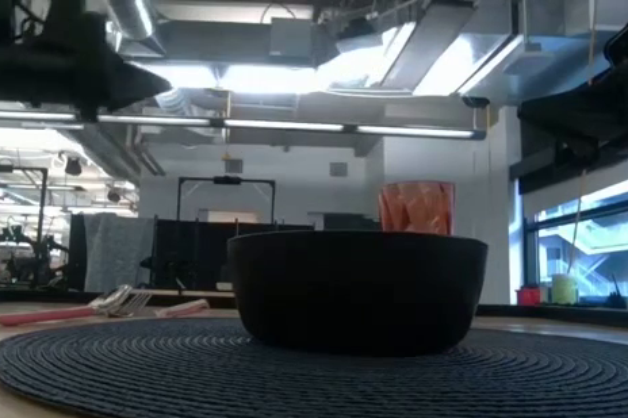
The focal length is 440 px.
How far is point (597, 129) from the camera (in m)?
0.368
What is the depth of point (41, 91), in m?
0.437
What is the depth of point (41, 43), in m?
0.433
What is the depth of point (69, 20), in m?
0.438
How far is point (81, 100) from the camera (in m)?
0.452
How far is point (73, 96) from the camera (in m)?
0.443
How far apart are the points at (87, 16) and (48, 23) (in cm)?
8.1
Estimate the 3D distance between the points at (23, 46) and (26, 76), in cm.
2.9
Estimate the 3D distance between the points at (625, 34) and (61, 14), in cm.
52.3
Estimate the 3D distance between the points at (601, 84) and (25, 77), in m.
0.514
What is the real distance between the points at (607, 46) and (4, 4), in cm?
57.5
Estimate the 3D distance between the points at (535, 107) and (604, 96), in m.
0.052
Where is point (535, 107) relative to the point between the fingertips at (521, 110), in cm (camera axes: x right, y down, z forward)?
0.6, 0.0, -0.9
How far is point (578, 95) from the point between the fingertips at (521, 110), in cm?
4.2
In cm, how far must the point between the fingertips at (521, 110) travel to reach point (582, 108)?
4.5
